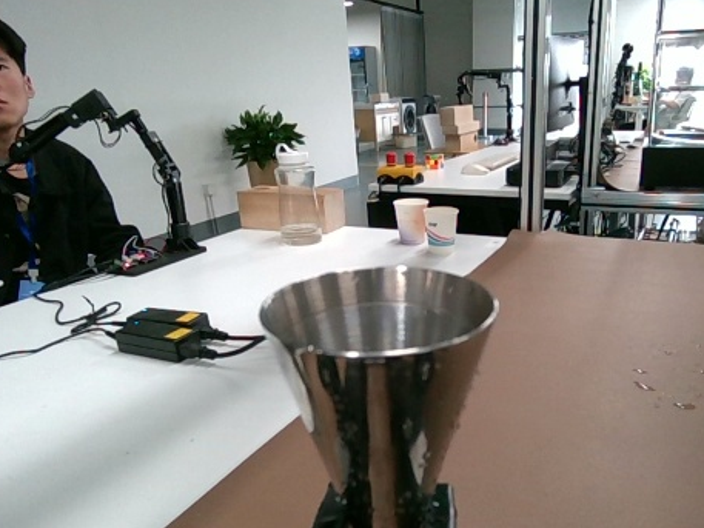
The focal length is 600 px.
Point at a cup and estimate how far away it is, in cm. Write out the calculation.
Position in the image: (410, 210)
Endpoints: (411, 199), (411, 243)
Apparent span = 243 - 199 = 44 px
Physical span ~ 9.6 cm
Distance from the camera = focal length * physical span / apparent span = 600 * 9.6 / 44 = 130.9 cm
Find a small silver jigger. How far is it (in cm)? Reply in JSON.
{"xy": [388, 390], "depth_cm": 10.5}
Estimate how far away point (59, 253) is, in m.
1.42
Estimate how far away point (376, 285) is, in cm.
14.2
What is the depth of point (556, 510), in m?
0.46
